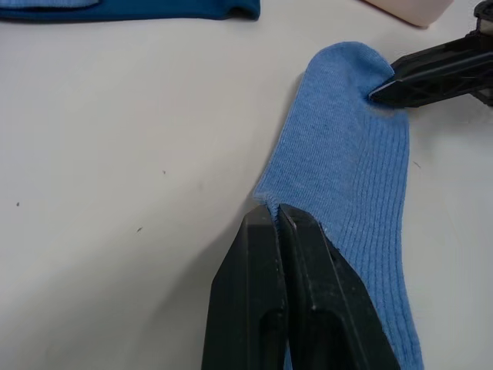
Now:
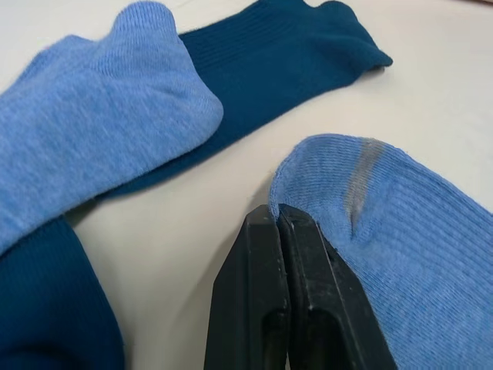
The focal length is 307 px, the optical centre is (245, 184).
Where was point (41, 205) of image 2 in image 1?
out of view
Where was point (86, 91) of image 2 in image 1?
out of view
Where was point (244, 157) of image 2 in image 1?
[107, 30]
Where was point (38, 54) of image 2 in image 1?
out of view
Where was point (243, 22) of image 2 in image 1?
out of view
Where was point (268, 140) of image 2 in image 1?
[131, 27]
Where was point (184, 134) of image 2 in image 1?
out of view
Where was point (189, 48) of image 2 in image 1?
out of view
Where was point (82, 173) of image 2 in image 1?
out of view
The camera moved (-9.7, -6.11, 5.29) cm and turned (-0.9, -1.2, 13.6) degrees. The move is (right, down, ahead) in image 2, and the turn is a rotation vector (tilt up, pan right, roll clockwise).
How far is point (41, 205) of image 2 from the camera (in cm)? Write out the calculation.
Match in image 1: out of view, so can't triangulate
Depth ≈ 9.2 cm
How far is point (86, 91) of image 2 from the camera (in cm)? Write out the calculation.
Match in image 1: out of view, so can't triangulate
Depth ≈ 11.5 cm
